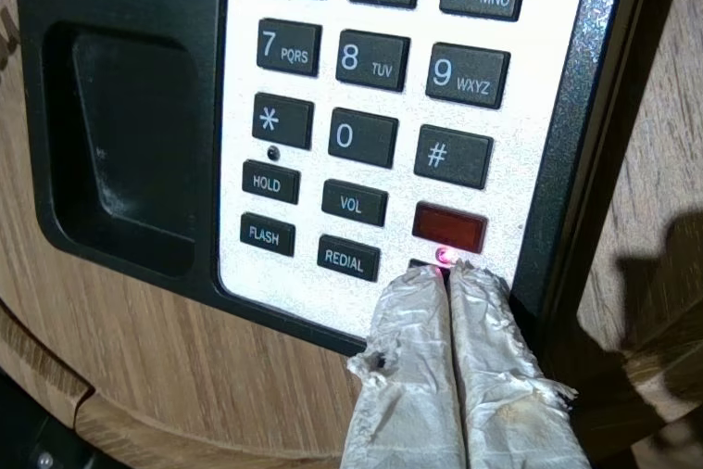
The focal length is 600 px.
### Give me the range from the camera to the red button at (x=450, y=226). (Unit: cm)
12.3 cm

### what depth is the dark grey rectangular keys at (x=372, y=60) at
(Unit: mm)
119 mm

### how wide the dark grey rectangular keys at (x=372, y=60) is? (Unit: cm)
1.0 cm

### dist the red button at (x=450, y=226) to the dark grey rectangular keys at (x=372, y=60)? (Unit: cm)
3.6 cm

